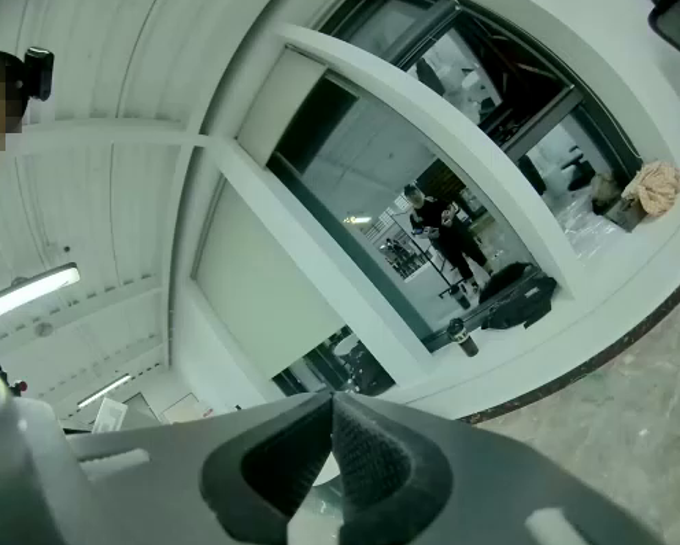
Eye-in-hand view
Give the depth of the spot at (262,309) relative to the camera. ~166.3 cm.
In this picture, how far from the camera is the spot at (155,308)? ~222.3 cm.
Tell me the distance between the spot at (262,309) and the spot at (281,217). ~89.3 cm.
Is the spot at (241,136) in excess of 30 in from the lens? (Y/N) Y.
